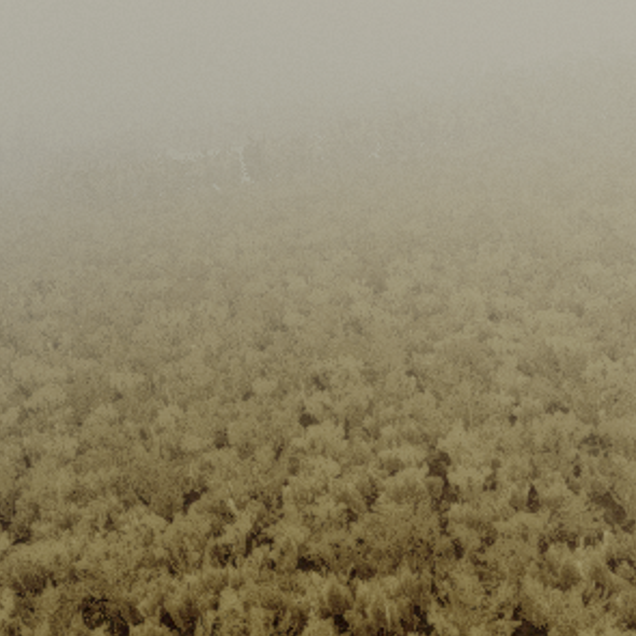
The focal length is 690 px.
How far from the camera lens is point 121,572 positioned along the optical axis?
7241mm

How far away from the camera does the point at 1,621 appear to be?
6.59m

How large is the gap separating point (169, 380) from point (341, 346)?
3.12 m

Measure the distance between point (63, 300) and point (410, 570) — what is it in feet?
38.0

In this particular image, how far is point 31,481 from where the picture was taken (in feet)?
28.2

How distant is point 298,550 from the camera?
7.42m

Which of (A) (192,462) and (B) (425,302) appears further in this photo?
(B) (425,302)

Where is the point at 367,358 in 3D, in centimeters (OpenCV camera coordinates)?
(72, 58, 1038)

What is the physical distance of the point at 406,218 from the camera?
17194 mm

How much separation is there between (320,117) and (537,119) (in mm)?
17820

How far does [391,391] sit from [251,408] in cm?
197

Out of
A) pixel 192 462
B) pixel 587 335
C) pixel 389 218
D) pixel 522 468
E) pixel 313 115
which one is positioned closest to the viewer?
pixel 522 468

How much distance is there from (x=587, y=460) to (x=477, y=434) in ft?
3.90

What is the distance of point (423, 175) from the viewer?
22.4 m

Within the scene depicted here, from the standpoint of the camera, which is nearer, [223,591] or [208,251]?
[223,591]

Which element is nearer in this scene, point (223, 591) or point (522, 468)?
point (223, 591)

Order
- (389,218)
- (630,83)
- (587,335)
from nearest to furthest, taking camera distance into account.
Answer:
(587,335), (389,218), (630,83)

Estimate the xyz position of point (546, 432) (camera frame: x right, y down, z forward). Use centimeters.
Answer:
(250, 123, 777)

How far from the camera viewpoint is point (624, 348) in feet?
32.5
